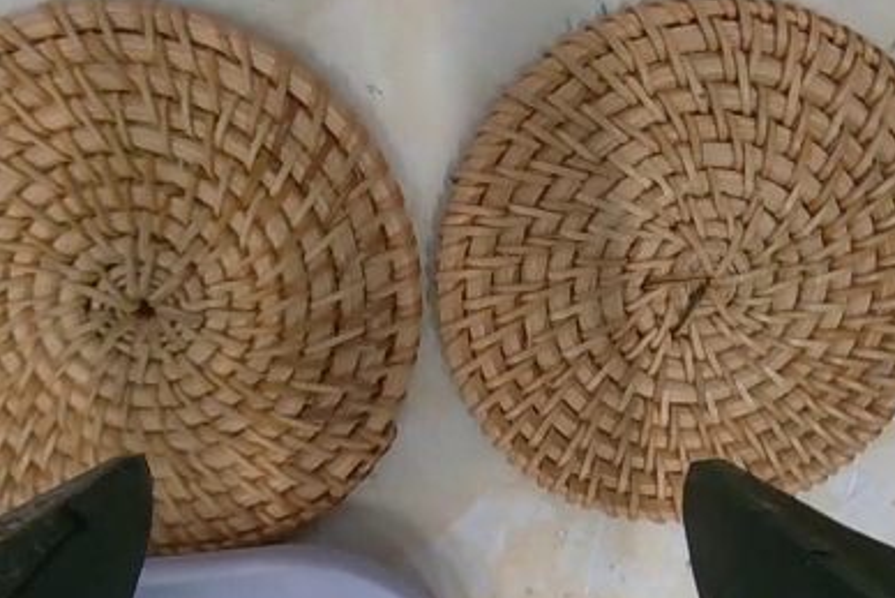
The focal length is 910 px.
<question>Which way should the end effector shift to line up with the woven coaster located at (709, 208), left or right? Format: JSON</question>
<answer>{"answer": "right"}</answer>
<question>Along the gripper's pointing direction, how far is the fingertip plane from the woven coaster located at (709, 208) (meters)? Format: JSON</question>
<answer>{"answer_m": 0.045}</answer>
